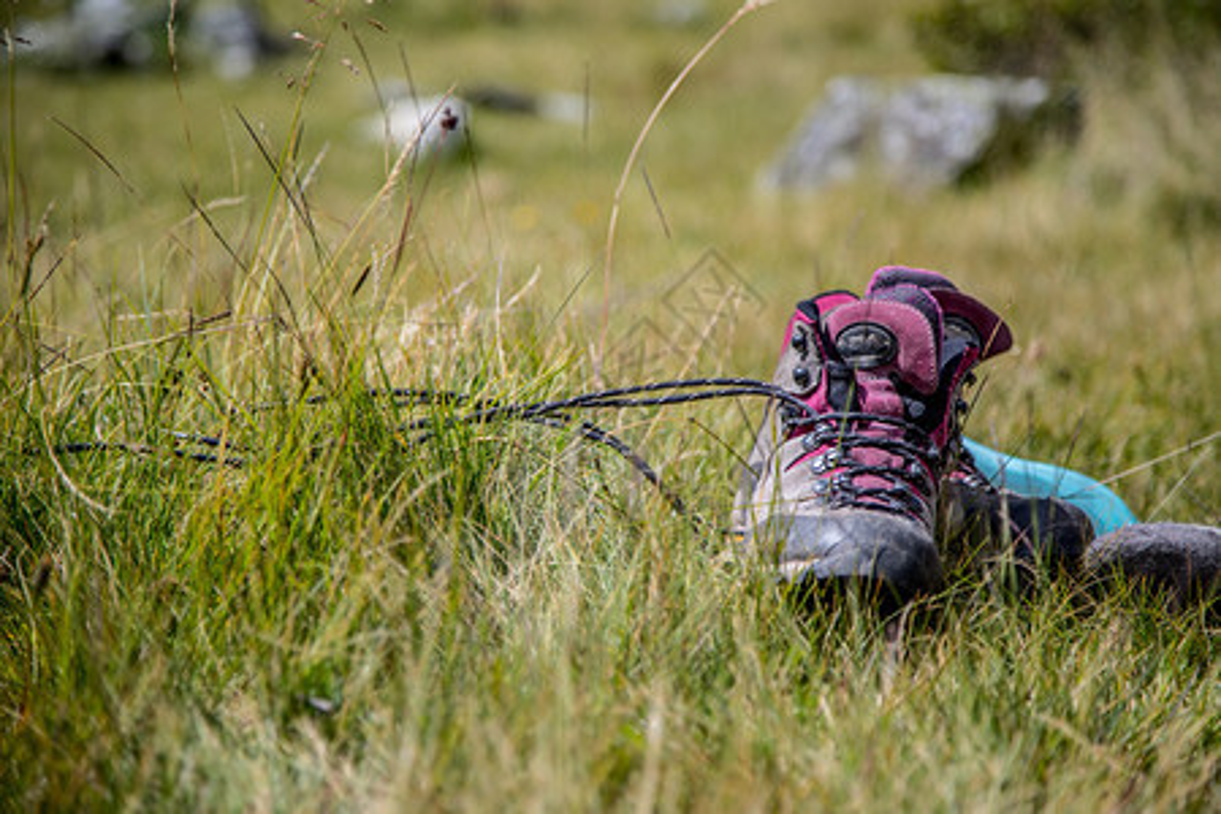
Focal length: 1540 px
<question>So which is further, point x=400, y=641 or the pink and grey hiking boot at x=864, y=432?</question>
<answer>The pink and grey hiking boot at x=864, y=432.</answer>
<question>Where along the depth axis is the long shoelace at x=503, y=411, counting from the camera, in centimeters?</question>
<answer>Roughly 89.5 centimeters.</answer>
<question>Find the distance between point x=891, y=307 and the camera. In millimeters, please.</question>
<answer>Roughly 900 millimeters.</answer>
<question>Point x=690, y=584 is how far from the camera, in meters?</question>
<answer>Roughly 0.806 meters.</answer>
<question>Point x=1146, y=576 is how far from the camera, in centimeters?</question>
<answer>Roughly 85.4 centimeters.</answer>
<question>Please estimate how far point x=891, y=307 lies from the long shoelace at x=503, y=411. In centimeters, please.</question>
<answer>Roughly 23.4 centimeters.</answer>
